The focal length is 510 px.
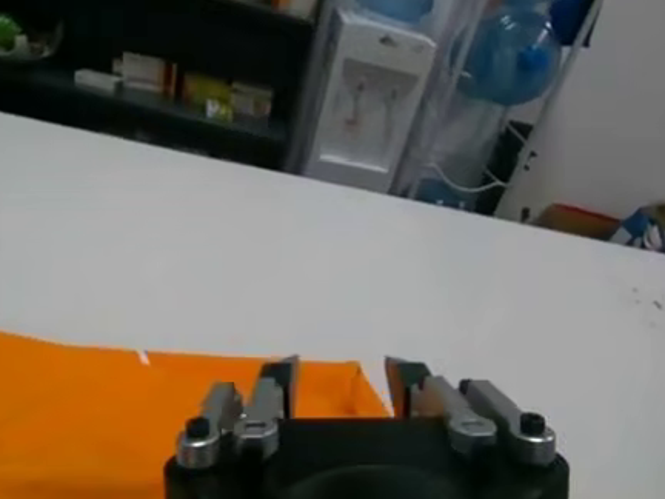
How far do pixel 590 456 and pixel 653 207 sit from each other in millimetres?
2242

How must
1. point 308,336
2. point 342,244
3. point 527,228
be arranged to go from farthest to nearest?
point 527,228 → point 342,244 → point 308,336

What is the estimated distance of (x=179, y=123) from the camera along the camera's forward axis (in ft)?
5.408

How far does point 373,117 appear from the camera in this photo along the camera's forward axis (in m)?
1.628

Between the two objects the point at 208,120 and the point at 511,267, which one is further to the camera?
the point at 208,120

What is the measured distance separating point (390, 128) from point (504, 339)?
1265mm

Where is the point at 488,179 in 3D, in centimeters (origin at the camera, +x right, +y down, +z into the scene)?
(61.8, -27.7, 201.5)

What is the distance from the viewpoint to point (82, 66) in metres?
1.760

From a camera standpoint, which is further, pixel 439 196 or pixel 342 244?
pixel 439 196

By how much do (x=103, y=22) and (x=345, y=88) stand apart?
904 millimetres

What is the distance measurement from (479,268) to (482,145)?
1.618 meters

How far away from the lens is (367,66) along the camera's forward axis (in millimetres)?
1519

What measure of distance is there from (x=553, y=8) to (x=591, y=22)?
0.137 meters

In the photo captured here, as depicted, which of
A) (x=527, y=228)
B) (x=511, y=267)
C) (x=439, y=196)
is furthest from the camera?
(x=439, y=196)

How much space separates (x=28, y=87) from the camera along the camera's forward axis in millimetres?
1555

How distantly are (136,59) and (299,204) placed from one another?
139.4cm

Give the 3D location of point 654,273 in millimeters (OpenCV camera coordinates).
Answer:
(446, 33, 703)

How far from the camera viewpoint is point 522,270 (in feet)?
1.989

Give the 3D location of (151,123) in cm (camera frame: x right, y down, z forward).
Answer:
(-66.1, -45.7, 183.1)

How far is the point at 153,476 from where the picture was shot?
270 millimetres

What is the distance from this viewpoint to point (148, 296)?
1.300 ft

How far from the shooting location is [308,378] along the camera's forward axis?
1.198ft

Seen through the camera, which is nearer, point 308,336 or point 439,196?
point 308,336
